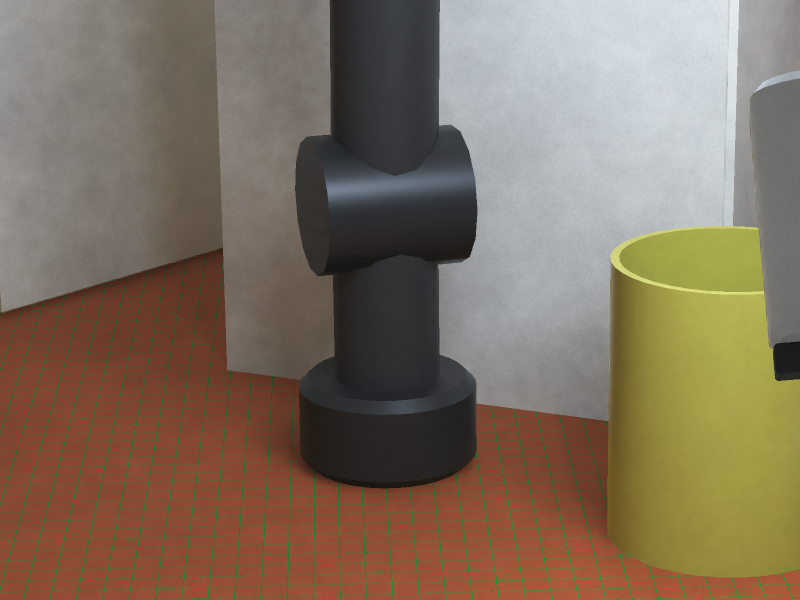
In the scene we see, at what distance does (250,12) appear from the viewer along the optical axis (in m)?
1.053

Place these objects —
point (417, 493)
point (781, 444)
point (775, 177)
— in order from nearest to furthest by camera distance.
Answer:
1. point (775, 177)
2. point (781, 444)
3. point (417, 493)

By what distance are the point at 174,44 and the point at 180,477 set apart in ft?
0.984

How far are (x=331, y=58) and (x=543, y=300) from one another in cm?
14.9

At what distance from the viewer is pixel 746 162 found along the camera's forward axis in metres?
1.008

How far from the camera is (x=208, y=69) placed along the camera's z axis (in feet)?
4.071

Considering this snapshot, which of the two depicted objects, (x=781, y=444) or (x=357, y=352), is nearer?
(x=781, y=444)

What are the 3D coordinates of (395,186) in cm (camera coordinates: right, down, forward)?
(-0.2, -4.2, 94.8)

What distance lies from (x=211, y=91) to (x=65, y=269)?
0.382ft

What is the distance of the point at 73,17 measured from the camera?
1.174 meters

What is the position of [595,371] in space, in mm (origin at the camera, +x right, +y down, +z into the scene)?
(78, 29, 1038)

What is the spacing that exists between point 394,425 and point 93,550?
0.122 metres

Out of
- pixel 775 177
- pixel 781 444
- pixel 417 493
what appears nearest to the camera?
pixel 775 177

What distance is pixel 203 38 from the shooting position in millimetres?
1235

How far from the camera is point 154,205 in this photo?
123.3cm

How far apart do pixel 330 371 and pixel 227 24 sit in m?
0.159

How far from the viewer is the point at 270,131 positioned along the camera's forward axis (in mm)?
1066

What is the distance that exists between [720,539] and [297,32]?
29.0 centimetres

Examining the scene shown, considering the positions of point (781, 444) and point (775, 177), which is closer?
point (775, 177)

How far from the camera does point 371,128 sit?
943 millimetres

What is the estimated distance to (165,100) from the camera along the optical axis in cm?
122.5

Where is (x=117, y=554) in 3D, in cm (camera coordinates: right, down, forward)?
(-10.0, 9.0, 92.0)
